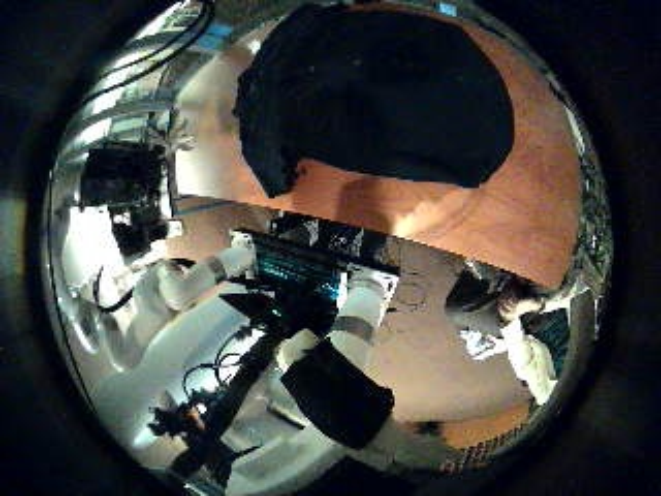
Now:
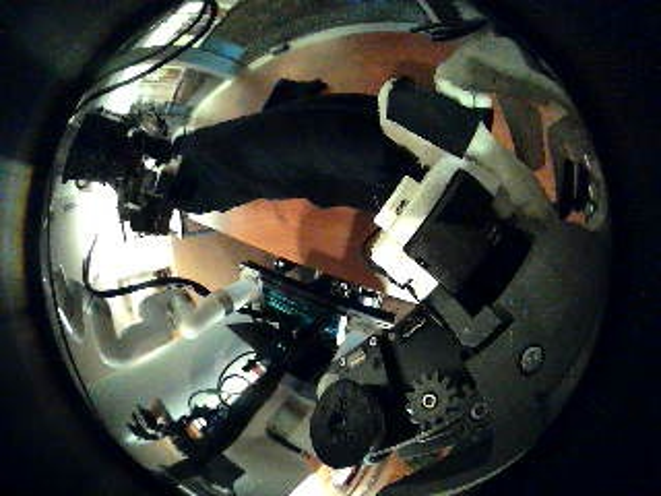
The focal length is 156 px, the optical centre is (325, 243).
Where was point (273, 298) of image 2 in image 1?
[268, 263]
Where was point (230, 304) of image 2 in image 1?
[222, 271]
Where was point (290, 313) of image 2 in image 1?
[286, 277]
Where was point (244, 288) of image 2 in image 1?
[237, 254]
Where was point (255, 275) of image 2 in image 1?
[247, 240]
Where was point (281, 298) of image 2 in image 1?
[277, 262]
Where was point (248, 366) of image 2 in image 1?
[242, 334]
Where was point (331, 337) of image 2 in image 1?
[331, 300]
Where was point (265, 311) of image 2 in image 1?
[260, 278]
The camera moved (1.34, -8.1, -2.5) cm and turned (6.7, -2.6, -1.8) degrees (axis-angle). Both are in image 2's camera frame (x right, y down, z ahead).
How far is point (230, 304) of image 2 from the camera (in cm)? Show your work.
Match in image 1: (222, 271)
Lens distortion: too large to triangulate
Depth ≈ 46.3 cm
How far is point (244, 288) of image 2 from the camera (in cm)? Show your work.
Match in image 1: (237, 254)
Lens distortion: too large to triangulate
Depth ≈ 53.3 cm
